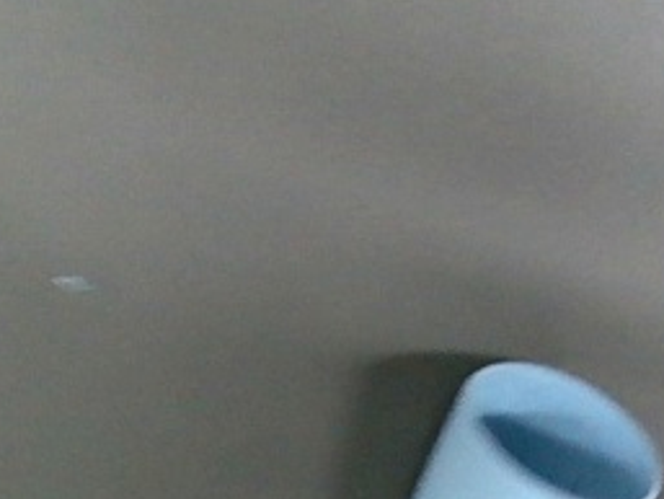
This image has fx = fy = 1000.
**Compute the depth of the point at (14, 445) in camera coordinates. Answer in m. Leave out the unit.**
0.369

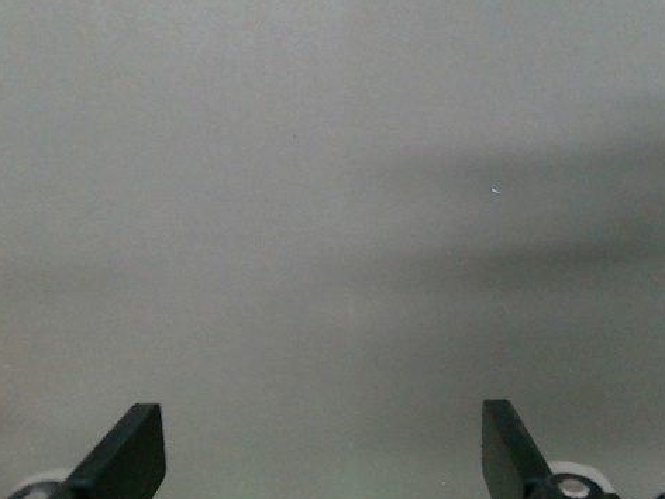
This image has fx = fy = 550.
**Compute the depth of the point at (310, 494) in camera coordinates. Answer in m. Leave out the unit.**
0.647

